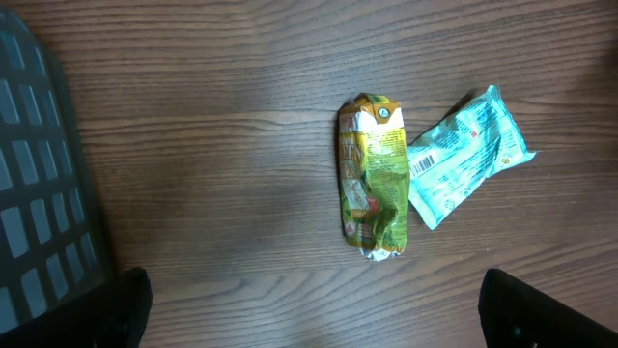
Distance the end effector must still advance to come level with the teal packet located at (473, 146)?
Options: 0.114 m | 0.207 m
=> 0.207 m
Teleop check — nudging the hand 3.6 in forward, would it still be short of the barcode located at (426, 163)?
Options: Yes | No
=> Yes
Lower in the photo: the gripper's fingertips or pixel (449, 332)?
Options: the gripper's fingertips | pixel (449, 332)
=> pixel (449, 332)
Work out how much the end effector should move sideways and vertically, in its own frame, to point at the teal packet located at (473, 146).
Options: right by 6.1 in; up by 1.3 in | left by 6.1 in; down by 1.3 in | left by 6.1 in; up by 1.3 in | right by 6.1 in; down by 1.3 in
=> right by 6.1 in; down by 1.3 in
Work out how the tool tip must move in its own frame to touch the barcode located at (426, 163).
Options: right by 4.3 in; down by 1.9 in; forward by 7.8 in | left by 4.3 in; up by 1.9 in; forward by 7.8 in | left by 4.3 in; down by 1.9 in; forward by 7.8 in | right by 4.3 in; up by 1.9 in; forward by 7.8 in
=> right by 4.3 in; down by 1.9 in; forward by 7.8 in
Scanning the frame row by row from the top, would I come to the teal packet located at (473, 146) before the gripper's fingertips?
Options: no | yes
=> yes
